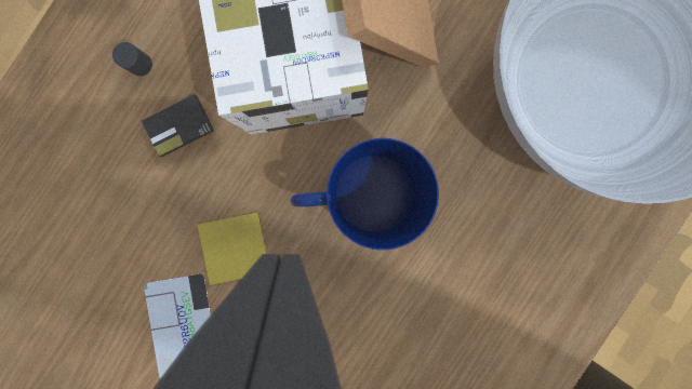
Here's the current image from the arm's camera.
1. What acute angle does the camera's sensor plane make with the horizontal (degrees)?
about 0°
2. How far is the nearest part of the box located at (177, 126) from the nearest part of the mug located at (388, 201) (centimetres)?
about 10.0 centimeters
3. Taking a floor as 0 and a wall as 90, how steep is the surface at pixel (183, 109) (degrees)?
about 0°
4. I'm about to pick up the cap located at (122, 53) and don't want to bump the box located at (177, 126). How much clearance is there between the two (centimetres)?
about 3.7 centimeters
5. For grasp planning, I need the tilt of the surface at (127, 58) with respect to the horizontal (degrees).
about 0°
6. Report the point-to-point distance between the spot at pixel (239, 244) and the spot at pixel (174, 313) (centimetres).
about 8.5 centimeters
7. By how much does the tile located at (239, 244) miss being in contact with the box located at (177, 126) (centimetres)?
about 6.8 centimeters
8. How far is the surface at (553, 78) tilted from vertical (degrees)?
about 90°
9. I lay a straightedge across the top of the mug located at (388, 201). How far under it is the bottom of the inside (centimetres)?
about 8.4 centimeters
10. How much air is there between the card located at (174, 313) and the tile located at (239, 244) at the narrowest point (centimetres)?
about 0.4 centimeters
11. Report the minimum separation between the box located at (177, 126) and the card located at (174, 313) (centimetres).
about 10.8 centimeters
